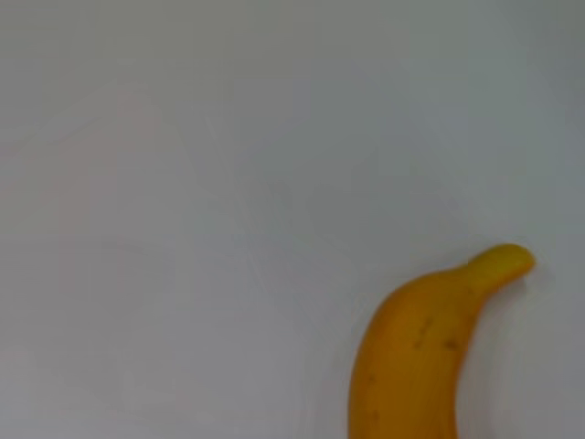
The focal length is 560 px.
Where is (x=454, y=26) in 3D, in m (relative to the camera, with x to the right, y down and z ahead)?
(0.095, -0.111, 0.318)

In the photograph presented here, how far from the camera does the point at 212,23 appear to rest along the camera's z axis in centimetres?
36.0

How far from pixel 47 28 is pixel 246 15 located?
144 millimetres

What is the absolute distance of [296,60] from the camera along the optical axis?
32.9cm

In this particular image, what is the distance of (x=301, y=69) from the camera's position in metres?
0.325

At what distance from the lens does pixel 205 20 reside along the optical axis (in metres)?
0.363

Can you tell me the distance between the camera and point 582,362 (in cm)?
21.8

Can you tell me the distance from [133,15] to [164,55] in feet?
0.167

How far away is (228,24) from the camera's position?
0.357m

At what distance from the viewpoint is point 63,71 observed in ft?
1.196

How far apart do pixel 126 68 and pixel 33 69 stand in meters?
0.068

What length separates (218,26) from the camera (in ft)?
1.172

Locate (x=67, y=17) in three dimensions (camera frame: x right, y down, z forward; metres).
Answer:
(-0.153, -0.143, 0.394)

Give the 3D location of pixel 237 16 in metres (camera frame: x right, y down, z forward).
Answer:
(-0.032, -0.132, 0.359)

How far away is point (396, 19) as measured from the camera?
0.329 m

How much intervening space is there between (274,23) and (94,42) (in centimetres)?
12.3
